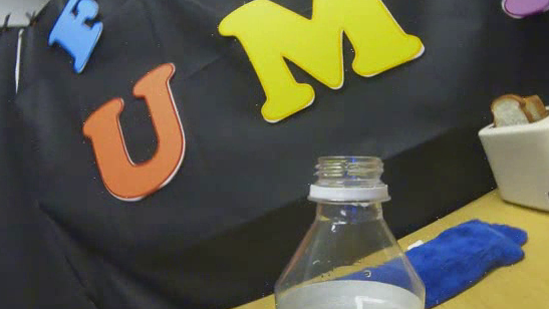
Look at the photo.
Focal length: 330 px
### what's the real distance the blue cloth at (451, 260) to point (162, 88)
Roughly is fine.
24 in.

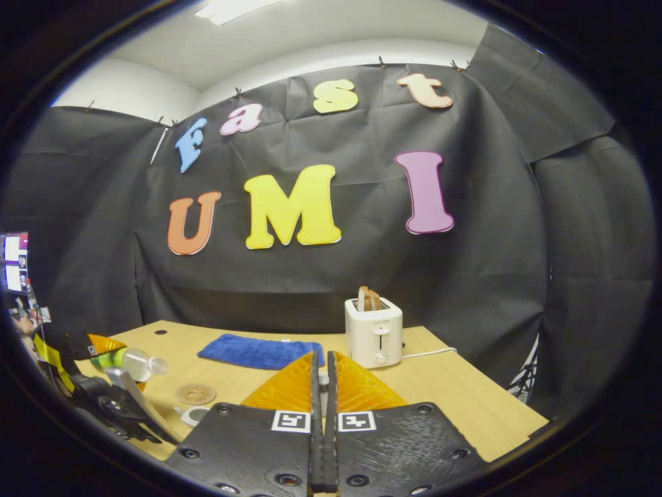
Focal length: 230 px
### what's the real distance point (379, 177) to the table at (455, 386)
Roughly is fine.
27 in.

